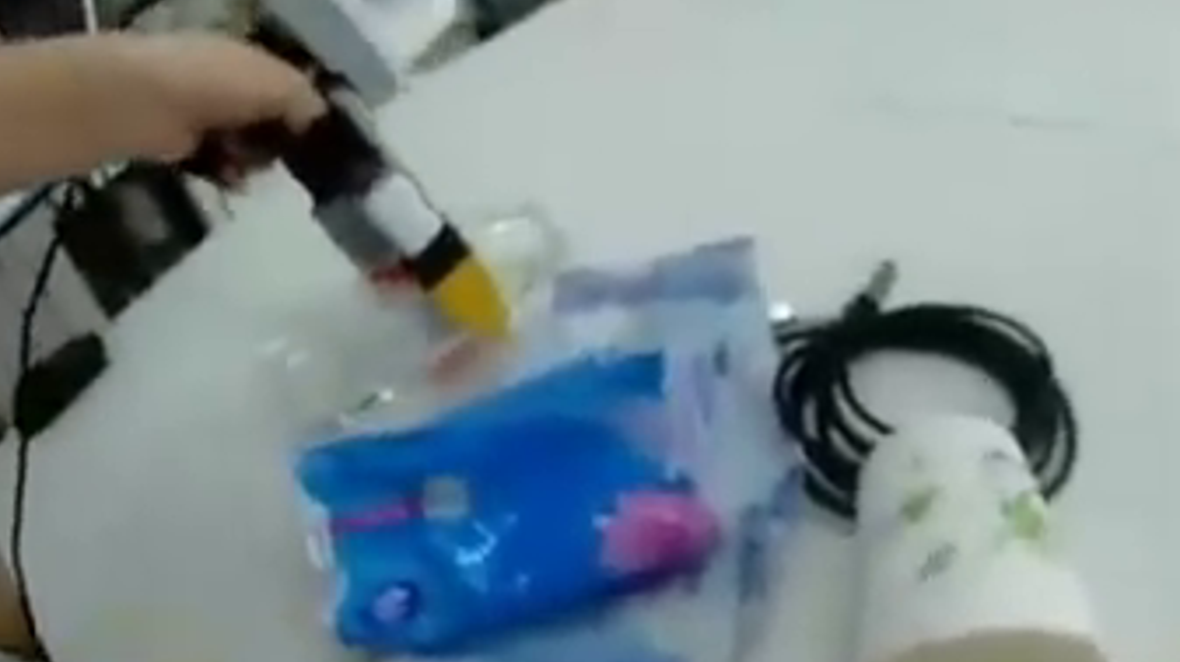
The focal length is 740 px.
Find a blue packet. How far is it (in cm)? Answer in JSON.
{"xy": [491, 520], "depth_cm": 23.1}
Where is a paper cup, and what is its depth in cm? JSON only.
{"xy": [975, 656], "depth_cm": 14.0}
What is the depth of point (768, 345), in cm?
29.5
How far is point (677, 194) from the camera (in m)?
0.43
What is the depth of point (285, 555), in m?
0.28
